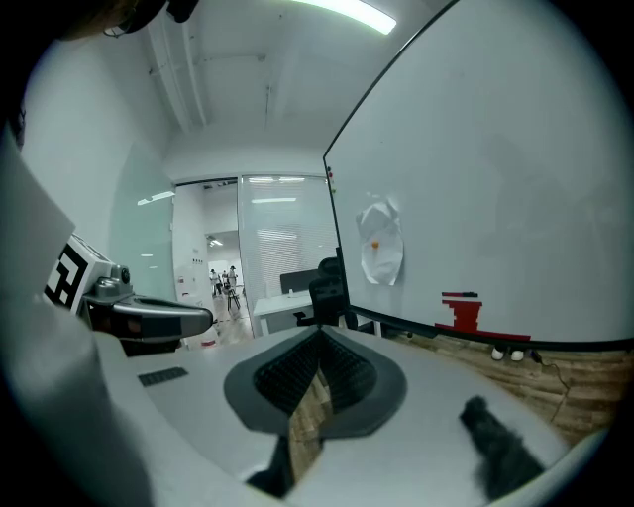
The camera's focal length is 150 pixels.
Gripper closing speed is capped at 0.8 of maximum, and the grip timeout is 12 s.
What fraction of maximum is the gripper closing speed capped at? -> 0.8 of maximum
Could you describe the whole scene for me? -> A wide fisheye view looks past dark gripper fingers into a bright white room with a big whiteboard on the right, which has a crumpled sheet and some red shapes on it. Further back are a desk, a dark office chair and a glass partition with blinds. Through an open doorway, a few people can be seen in the distance.
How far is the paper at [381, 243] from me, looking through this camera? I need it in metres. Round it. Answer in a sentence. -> The distance from the camera to the paper at [381, 243] is 0.5m.
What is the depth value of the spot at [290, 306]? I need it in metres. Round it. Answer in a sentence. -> The photo places the spot at [290, 306] at a depth of 1.3m.
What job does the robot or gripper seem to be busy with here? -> It seems to be working at a large whiteboard, though the exact task isn't clear.
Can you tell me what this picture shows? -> A fisheye view from a gripper shows a white office room with a large whiteboard on the right and a doorway in the background.
